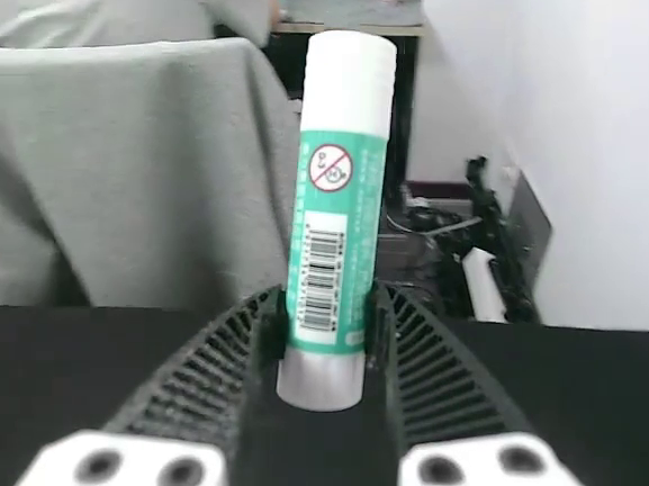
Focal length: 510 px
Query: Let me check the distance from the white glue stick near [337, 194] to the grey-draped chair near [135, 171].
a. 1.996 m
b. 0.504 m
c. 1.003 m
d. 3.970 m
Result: b
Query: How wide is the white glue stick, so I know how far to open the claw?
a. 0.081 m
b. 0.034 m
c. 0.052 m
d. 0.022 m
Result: d
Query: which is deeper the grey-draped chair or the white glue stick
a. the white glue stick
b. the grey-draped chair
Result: b
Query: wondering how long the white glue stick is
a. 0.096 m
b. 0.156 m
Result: a
